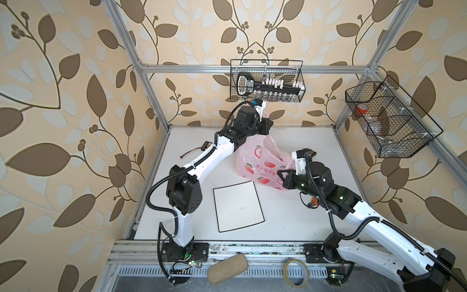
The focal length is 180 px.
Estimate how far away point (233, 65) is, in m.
0.932
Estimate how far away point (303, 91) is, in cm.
84.9
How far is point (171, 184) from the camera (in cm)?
51.2
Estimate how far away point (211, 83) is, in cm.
101.5
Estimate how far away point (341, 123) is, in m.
1.208
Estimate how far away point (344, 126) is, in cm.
120.1
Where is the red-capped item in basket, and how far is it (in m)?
(362, 110), 0.904 m
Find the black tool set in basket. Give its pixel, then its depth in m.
(266, 89), 0.867 m
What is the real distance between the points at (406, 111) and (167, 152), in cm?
119.7
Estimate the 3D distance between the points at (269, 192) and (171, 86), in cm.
80.7
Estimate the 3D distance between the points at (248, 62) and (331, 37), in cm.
39.7
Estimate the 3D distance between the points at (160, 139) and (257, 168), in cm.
74.8
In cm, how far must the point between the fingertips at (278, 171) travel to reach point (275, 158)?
7.6
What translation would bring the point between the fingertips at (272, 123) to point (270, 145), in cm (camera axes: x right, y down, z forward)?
-0.4, 10.2, 4.2
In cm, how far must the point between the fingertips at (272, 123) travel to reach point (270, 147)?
11.9
